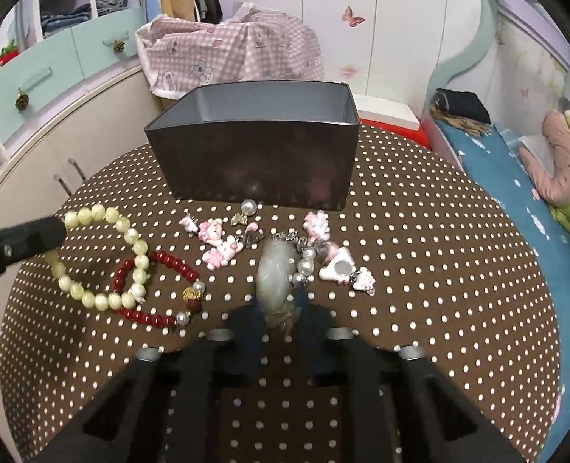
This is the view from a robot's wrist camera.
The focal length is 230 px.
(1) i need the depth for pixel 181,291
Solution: 13.1 cm or so.
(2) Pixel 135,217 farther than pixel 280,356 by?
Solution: Around 6.5 cm, I think.
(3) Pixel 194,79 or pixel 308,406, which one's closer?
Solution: Pixel 308,406 is nearer.
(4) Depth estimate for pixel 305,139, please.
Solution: I'd say 12.5 cm.
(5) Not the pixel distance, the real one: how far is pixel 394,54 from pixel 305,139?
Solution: About 140.8 cm.
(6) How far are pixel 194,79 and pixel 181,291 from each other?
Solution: About 78.8 cm apart.
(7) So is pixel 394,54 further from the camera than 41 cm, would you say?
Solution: yes
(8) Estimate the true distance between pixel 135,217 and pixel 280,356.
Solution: Close to 16.2 cm.
